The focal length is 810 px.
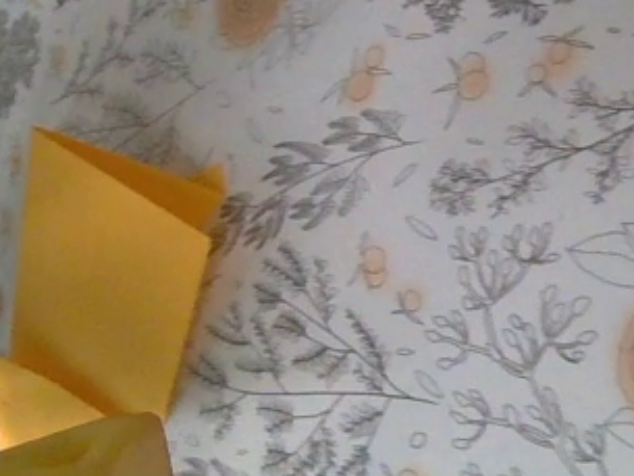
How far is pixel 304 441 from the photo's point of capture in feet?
0.947

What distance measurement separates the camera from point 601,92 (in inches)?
8.41

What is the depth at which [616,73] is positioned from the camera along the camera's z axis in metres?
0.211

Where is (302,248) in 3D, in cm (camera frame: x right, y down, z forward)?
(-0.5, 0.3, 29.4)

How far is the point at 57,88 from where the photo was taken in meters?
0.433

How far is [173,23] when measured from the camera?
0.362 m

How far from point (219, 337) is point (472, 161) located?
13.2cm

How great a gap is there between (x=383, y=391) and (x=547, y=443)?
59 millimetres

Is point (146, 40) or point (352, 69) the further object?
point (146, 40)

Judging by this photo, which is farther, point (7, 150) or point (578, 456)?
point (7, 150)

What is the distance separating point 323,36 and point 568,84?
104 mm

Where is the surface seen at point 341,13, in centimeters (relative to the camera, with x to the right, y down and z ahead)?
(0.9, -8.1, 28.7)

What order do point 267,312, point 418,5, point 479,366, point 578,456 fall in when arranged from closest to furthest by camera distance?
point 578,456, point 479,366, point 418,5, point 267,312

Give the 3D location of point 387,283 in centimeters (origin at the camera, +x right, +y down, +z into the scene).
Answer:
(2.3, 1.4, 26.5)

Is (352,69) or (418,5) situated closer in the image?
(418,5)

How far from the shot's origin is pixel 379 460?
10.41 inches

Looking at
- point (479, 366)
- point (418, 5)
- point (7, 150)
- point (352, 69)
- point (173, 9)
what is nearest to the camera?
point (479, 366)

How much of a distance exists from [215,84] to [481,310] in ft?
0.517

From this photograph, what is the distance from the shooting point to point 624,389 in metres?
0.207

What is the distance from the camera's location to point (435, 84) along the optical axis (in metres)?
0.255

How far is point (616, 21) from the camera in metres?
0.211

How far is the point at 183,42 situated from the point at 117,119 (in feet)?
0.187

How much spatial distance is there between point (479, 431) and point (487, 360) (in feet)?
0.066
